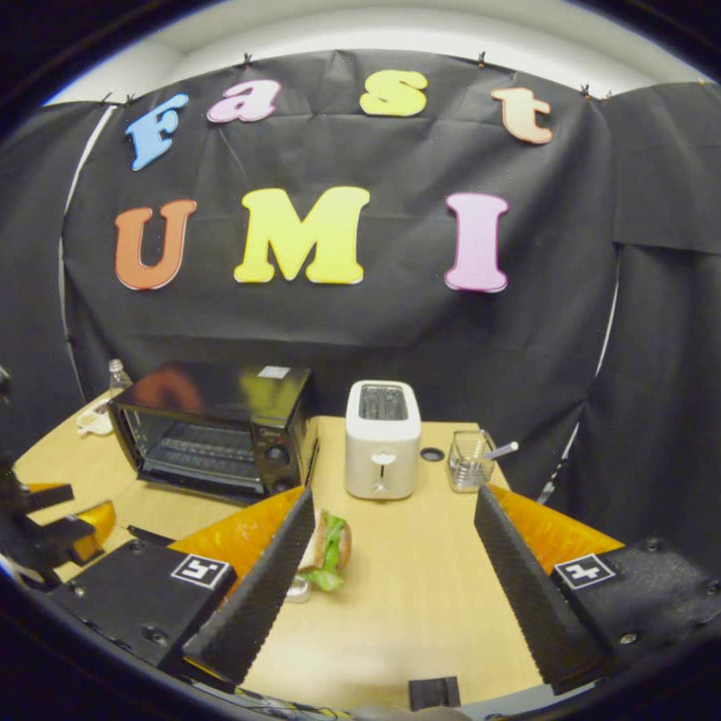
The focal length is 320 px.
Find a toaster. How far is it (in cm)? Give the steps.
Position in the image: (383, 426)
Edges: (346, 440), (419, 440)
Size in the image = 419 - 346 = 73 px
Real size ≈ 11.4 cm
Depth = focal length · real size / size in the image = 320 · 11.4 / 73 = 50.0 cm
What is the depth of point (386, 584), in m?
0.35
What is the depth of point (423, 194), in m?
0.71
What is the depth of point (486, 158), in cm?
66.3
